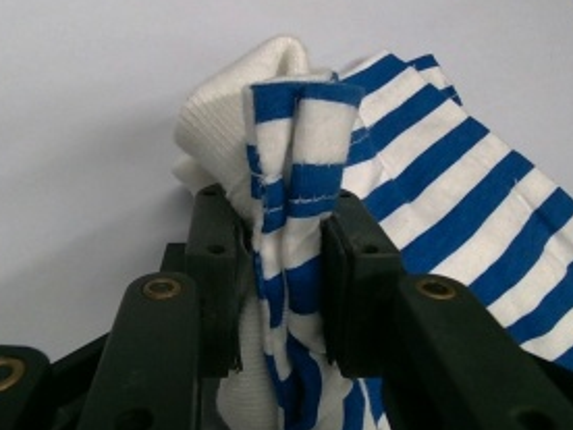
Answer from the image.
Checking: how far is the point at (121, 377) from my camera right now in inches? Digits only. 2.1
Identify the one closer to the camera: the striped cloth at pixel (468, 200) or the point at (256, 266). point at (256, 266)
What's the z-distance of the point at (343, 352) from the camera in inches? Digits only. 3.2
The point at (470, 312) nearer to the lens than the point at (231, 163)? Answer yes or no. yes
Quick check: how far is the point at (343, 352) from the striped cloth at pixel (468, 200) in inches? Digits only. 2.9
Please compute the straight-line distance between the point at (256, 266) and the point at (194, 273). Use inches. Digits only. 0.6
